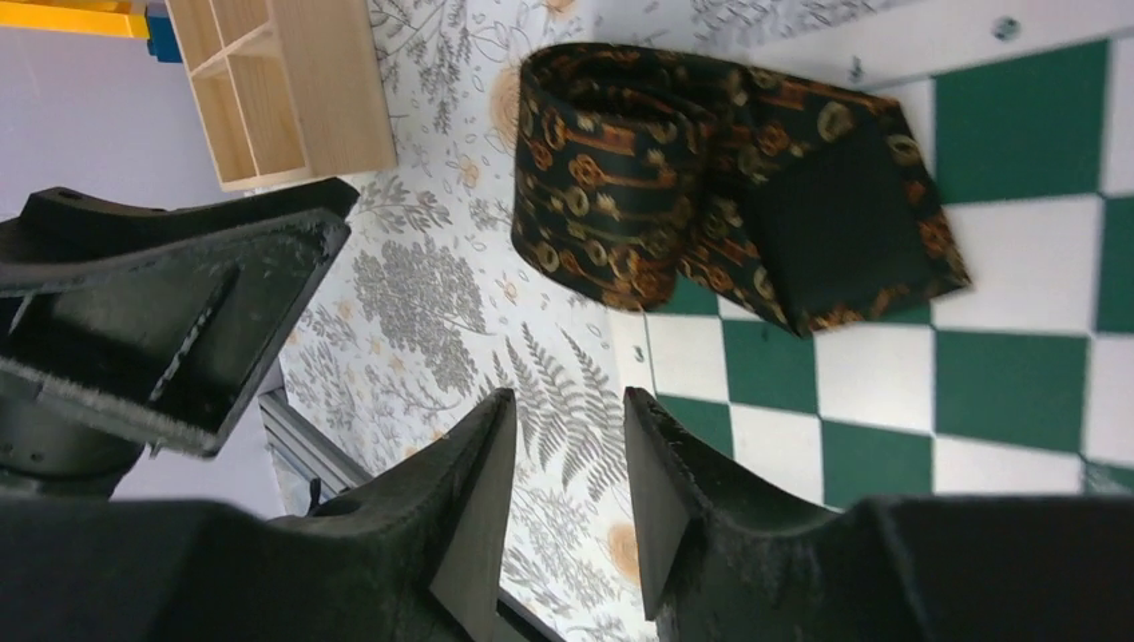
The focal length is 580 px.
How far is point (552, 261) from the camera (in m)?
0.207
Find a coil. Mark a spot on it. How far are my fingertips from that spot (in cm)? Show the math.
Where the fingertips would meet: pixel (569, 398), depth ≈ 14.9 cm
Coil: pixel (615, 174), depth ≈ 17.0 cm
Forward = object depth - fingertip depth = 17.0 - 14.9 = 2.1 cm
Right of the fingertips ≈ 1.3 cm
Down from the fingertips ≈ -6.3 cm
Straight-line distance = √(forward² + right² + down²) = √(2.1² + 1.3² + (-6.3)²) = 6.8 cm
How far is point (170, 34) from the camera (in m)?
0.441
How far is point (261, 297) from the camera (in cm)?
18.5
